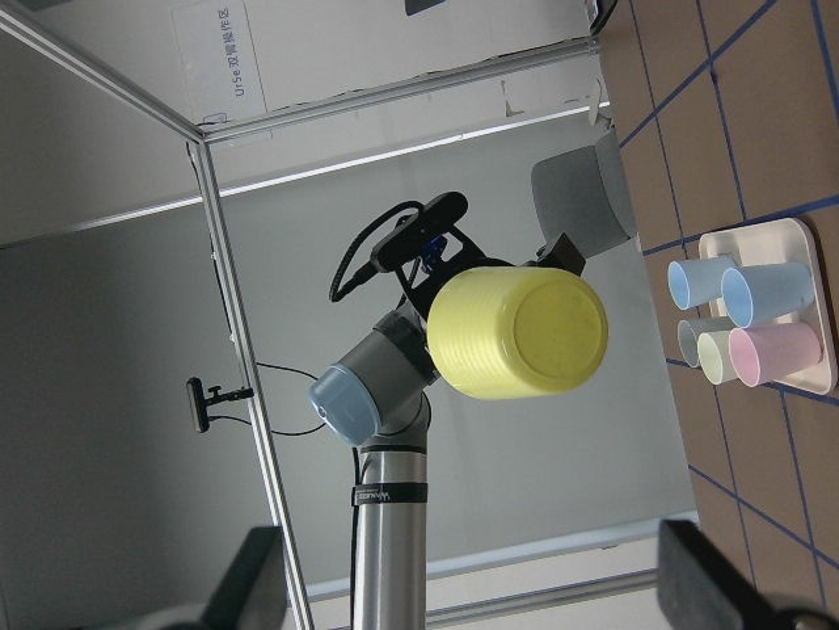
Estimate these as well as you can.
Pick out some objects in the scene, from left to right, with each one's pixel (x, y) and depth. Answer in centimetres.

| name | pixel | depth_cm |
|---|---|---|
| gray plastic cup | [688, 331] | 94.8 |
| blue plastic cup | [691, 282] | 89.6 |
| blue plastic cup | [758, 294] | 71.5 |
| pink plastic cup | [760, 355] | 73.3 |
| white tray | [787, 239] | 76.0 |

